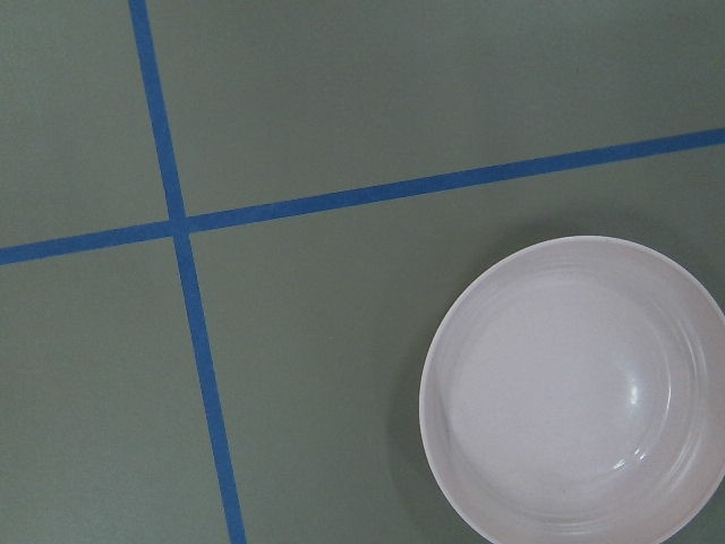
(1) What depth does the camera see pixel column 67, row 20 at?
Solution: 316 mm
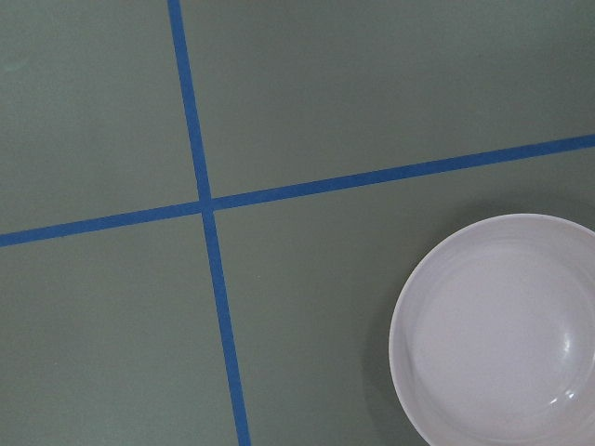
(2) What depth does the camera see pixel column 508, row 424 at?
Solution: 337 mm
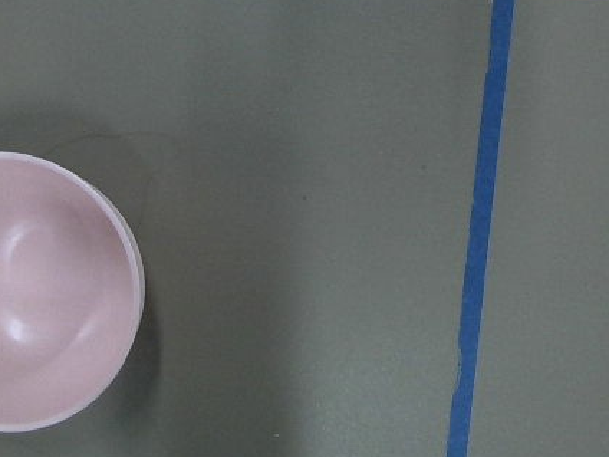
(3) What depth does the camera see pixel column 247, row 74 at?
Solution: 327 mm
